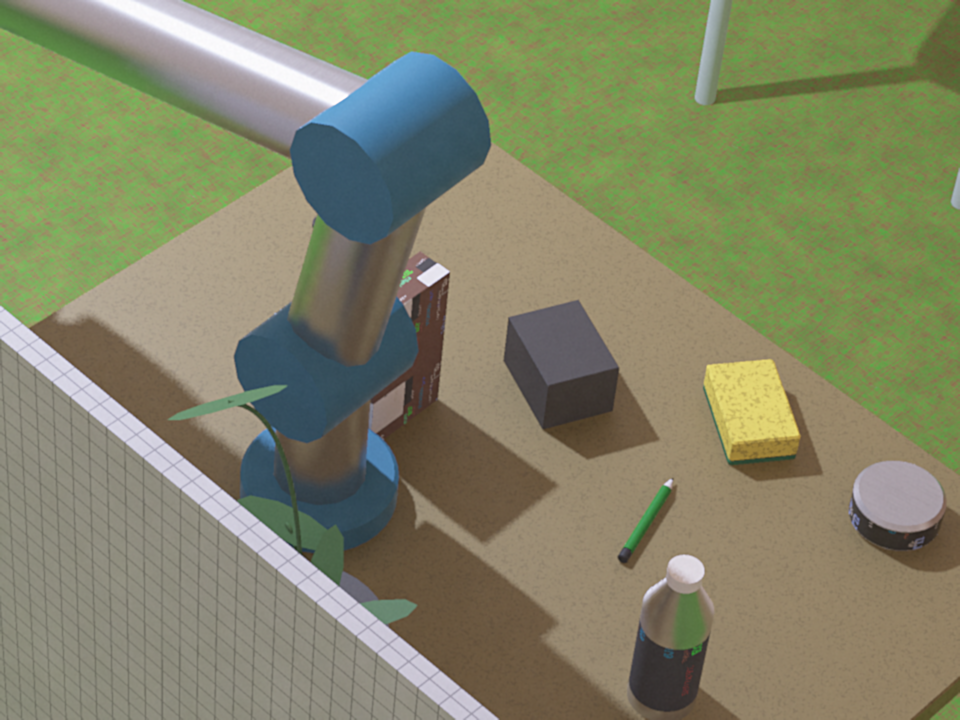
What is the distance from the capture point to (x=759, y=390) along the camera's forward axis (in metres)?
2.814

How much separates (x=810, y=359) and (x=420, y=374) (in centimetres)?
113.8

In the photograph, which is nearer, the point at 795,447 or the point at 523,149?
the point at 795,447

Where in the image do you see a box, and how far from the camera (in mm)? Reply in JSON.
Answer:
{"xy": [560, 364], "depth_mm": 2778}

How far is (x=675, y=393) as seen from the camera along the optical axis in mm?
2847

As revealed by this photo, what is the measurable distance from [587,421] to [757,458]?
161 millimetres

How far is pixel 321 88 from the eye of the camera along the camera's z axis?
2370 millimetres

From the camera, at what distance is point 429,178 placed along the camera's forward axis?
7.659ft

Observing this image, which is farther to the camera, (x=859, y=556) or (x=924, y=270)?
(x=924, y=270)

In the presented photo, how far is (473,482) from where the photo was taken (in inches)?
108.33

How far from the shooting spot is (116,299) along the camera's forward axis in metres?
2.877

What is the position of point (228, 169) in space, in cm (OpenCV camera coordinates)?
(-32.9, -24.9, 395.8)

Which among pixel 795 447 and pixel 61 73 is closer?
pixel 795 447

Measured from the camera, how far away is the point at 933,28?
426.6cm

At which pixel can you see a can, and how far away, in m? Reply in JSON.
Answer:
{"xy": [897, 505], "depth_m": 2.724}

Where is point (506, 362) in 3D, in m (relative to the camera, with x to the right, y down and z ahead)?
(0.025, 0.002, 2.851)

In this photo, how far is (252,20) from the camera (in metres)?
4.168

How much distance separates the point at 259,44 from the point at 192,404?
481 millimetres

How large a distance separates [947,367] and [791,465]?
1060mm
